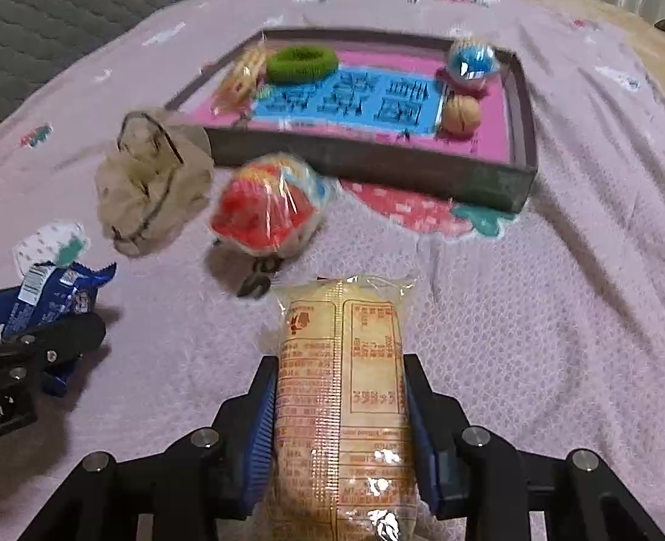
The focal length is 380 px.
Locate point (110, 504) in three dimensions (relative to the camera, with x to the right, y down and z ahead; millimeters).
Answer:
(-45, 46, 54)

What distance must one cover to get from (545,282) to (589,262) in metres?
0.036

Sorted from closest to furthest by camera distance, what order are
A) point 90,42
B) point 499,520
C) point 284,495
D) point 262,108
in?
point 499,520
point 284,495
point 262,108
point 90,42

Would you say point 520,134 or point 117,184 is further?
point 520,134

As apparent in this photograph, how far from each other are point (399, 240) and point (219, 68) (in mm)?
286

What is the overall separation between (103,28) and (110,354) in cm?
80.1

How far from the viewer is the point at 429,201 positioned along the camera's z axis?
230 millimetres

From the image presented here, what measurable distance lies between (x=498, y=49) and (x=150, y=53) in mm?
480

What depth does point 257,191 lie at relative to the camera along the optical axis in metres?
0.166

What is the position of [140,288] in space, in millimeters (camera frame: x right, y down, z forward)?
(-111, 10, 195)

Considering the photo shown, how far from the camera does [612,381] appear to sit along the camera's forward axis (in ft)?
0.446

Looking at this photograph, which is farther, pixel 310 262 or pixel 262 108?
pixel 262 108

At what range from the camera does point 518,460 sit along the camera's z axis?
6.4cm

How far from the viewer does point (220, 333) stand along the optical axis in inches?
6.76

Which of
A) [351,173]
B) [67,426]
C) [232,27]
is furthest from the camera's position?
[232,27]

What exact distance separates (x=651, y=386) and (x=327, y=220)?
0.676 feet

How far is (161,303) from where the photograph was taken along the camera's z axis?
7.37 inches

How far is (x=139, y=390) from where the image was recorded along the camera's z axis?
0.507 ft

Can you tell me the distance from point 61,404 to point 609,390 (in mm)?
274

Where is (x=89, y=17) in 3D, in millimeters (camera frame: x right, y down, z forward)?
(-525, -538, 530)

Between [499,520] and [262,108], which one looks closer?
[499,520]

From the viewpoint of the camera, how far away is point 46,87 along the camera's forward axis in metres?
0.436

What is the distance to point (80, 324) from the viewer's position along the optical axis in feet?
0.469
